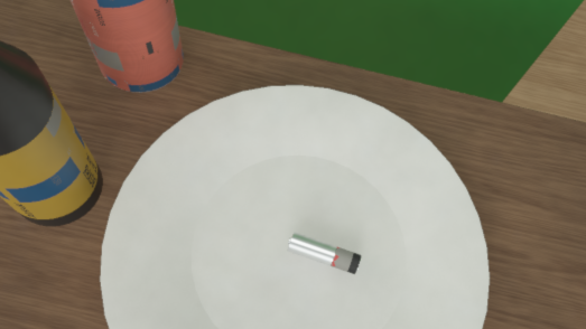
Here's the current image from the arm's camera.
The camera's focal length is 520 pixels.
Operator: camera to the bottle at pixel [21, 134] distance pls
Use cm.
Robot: roughly 27 centimetres
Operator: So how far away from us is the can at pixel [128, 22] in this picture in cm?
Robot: roughly 34 centimetres
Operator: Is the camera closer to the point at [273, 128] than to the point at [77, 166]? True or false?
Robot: false
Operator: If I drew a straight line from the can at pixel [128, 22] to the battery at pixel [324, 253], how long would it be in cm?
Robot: roughly 20 centimetres
